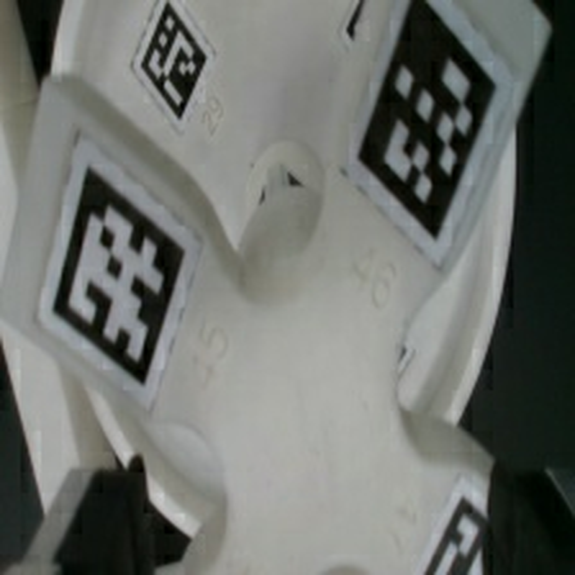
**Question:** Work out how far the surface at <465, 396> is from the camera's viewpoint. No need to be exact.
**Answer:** The depth is 20 centimeters.

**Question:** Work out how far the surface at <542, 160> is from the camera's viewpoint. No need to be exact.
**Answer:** The depth is 20 centimeters.

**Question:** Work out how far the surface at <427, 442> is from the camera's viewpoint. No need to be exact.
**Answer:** The depth is 9 centimeters.

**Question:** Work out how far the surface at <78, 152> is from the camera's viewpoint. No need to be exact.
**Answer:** The depth is 7 centimeters.

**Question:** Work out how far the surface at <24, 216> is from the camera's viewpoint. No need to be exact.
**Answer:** The depth is 8 centimeters.

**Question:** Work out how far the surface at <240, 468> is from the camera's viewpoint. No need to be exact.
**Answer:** The depth is 9 centimeters.

